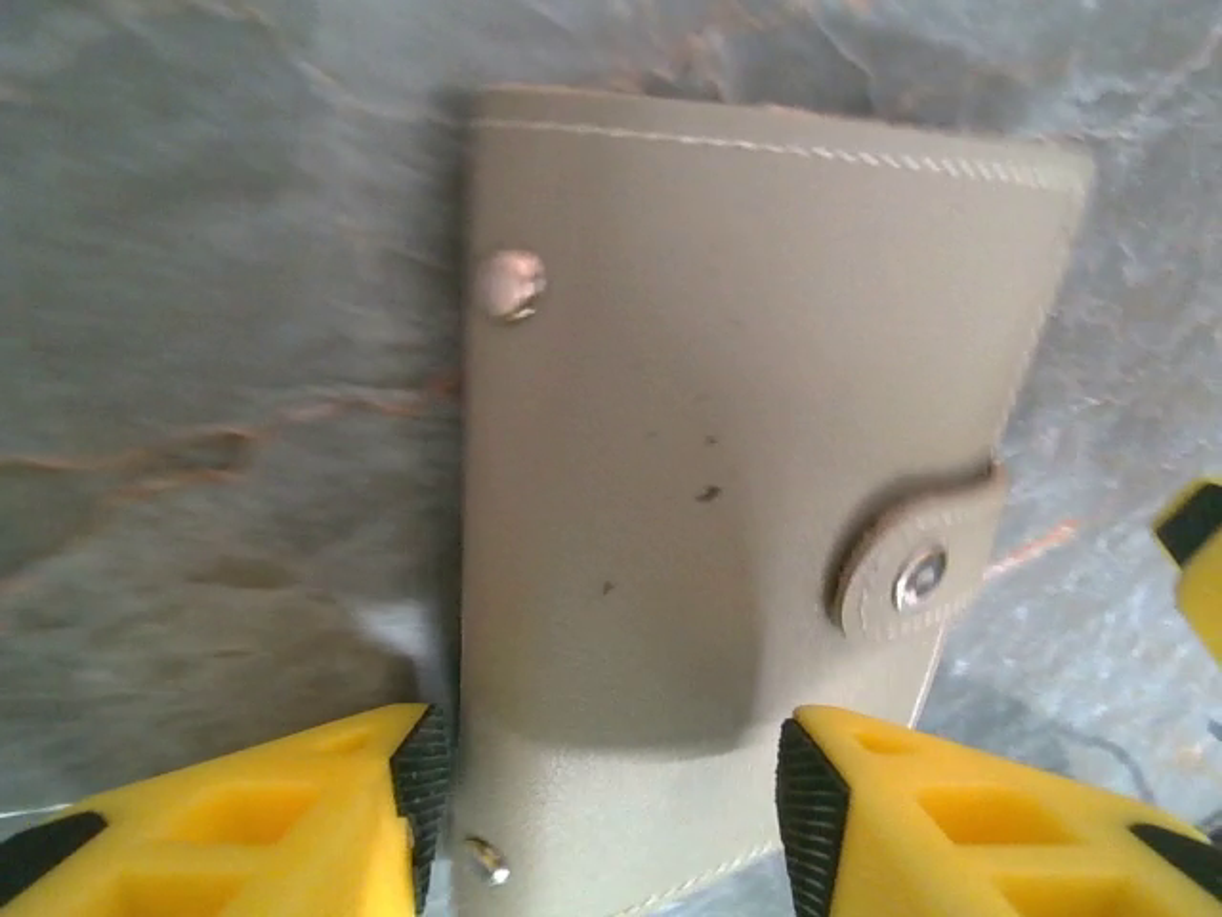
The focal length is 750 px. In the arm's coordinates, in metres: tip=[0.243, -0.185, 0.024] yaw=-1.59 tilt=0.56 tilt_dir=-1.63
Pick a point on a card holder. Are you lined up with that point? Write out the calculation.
Card holder: pixel (728, 476)
Spot straight below the gripper: (611, 738)
Offset right in the picture: about 0.014 m
Offset up in the picture: about 0.034 m
Picture right, in the arm's axes = (cos(yaw), sin(yaw)) = (cos(-1.59), sin(-1.59)) = (-0.019, -1.000)
Picture up, in the arm's axes = (-sin(yaw), cos(yaw)) = (1.000, -0.019)
Move = offset right * picture right + offset up * picture up = 0.014 * (-0.019, -1.000) + 0.034 * (1.000, -0.019) = (0.034, -0.015) m
Goal = tip + move = (0.243, -0.185) + (0.034, -0.015) = (0.277, -0.200) m
Length of the move = sqrt(0.034^2 + (-0.015)^2) = 0.037 m
Lined up (within 0.02 m)? 0.037 >= 0.02, so no
